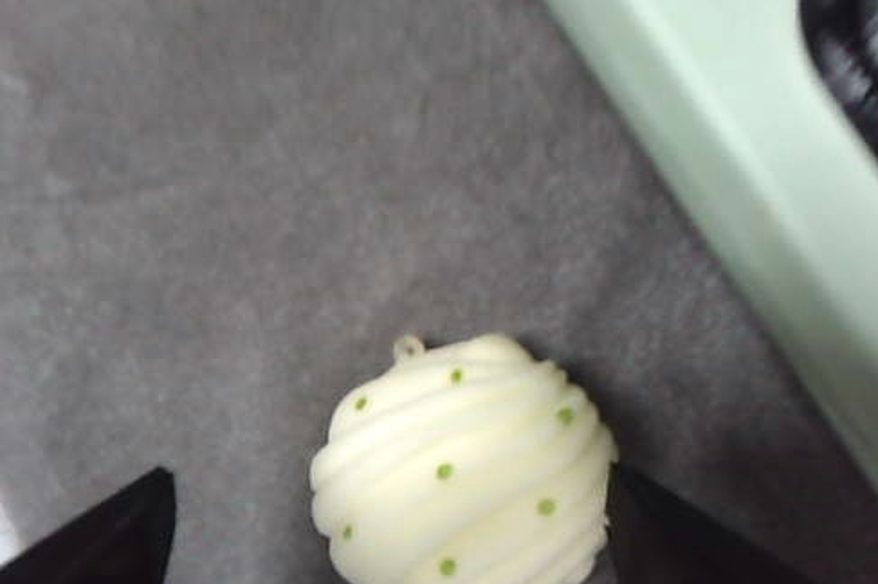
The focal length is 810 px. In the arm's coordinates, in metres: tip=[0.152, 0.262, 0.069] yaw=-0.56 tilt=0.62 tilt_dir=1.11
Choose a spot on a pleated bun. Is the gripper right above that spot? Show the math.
Pleated bun: at (464, 480)
Spot straight below the gripper: (400, 494)
Offset right in the image ~ 0.011 m
Offset up in the image ~ 0.002 m
Image right, in the arm's axes = (cos(yaw), sin(yaw)) = (cos(-0.56), sin(-0.56)) = (0.847, -0.531)
Image up, in the arm's axes = (-sin(yaw), cos(yaw)) = (0.531, 0.847)
Move = offset right * image right + offset up * image up = 0.011 * (0.847, -0.531) + 0.002 * (0.531, 0.847) = (0.010, -0.004) m
Target = tip + move = (0.152, 0.262) + (0.010, -0.004) = (0.162, 0.258) m
Distance to move = sqrt(0.010**2 + (-0.004)**2) = 0.011 m
Lined up (within 0.02 m)? 0.011 < 0.02, so yes
